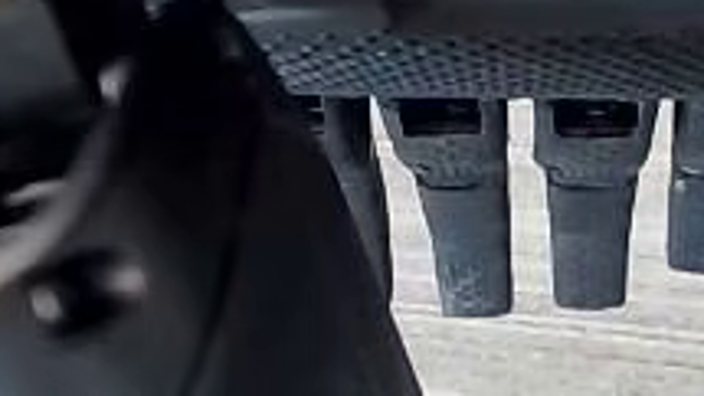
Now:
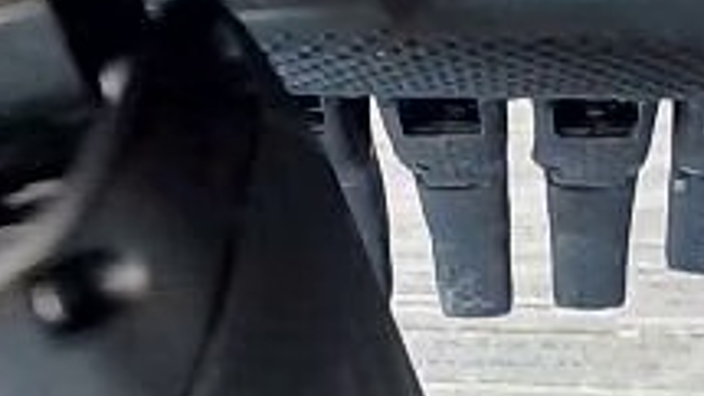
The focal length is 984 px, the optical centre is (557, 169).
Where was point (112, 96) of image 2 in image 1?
on the gripper
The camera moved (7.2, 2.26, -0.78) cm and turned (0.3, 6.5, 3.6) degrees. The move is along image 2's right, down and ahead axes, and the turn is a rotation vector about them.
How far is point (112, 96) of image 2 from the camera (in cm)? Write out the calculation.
In image 1: it moves with the camera, so can't triangulate
Depth ≈ 5.4 cm
